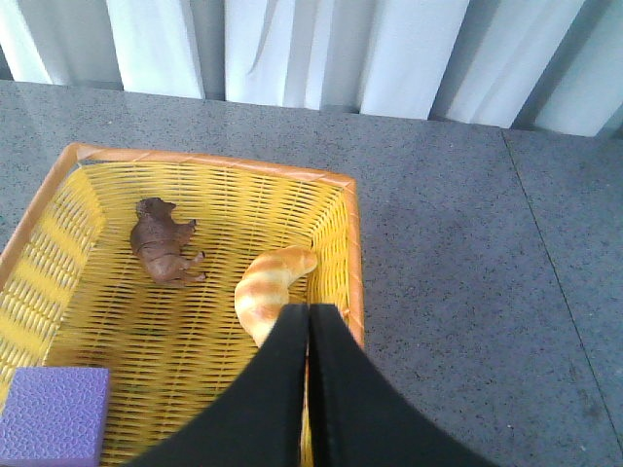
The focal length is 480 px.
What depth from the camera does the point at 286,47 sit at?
0.569m

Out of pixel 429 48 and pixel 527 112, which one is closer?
pixel 429 48

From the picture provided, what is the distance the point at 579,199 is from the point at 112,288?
21.96 inches

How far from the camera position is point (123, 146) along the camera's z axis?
0.568m

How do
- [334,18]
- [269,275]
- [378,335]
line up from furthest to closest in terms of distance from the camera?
[334,18] → [378,335] → [269,275]

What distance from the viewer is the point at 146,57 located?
587 millimetres

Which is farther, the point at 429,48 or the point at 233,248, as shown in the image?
the point at 429,48

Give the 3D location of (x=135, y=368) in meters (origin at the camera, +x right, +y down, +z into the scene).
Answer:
(-0.145, 0.123, 0.406)

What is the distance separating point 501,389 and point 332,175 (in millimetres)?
259

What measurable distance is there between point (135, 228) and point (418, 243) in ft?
0.978

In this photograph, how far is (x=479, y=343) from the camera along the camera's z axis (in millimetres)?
470

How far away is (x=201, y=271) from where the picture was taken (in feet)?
1.527

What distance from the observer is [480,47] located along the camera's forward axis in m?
0.588

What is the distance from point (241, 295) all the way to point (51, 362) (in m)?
0.162

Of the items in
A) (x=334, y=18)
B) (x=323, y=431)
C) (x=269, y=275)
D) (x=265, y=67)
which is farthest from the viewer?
(x=265, y=67)

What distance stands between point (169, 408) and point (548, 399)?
13.26 inches

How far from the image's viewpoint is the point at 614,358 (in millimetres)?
478

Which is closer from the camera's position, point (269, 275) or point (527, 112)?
point (269, 275)

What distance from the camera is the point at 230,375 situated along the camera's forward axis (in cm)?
41.1

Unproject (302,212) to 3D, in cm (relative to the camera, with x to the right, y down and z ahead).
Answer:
(-0.6, -1.0, 50.7)

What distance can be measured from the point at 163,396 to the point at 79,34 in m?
0.452

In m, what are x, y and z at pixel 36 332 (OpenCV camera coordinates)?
(-0.220, 0.089, 0.392)

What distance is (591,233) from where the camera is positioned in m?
0.579
